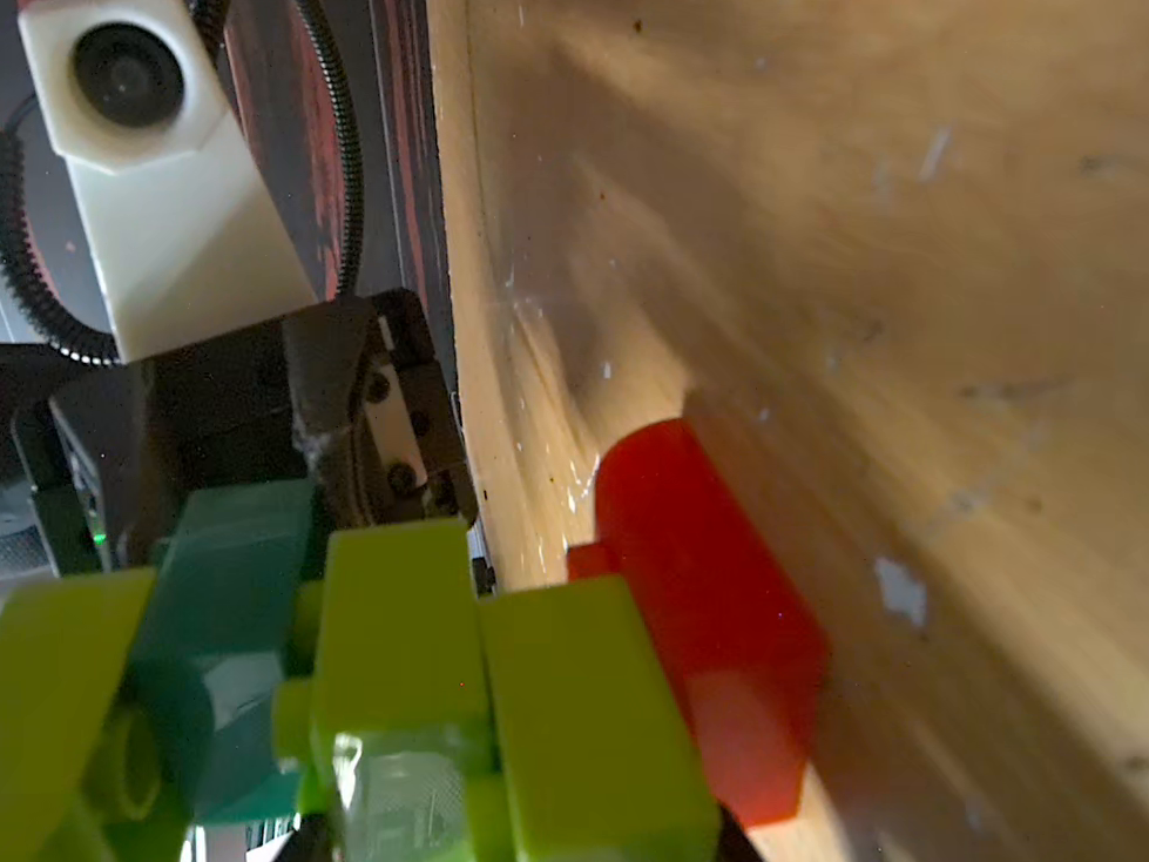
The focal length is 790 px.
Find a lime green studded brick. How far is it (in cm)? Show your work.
Position in the image: (613, 812)
Endpoints: (510, 811), (707, 788)
Apparent size = sqrt((707 - 510)^2 + (811 - 788)^2) = 198 px
Real size: about 1.9 cm
Depth = focal length * real size / apparent size = 790 * 1.9 / 198 = 7.6 cm
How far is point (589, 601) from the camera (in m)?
0.096
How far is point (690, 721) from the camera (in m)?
0.089
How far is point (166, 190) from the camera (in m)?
0.169
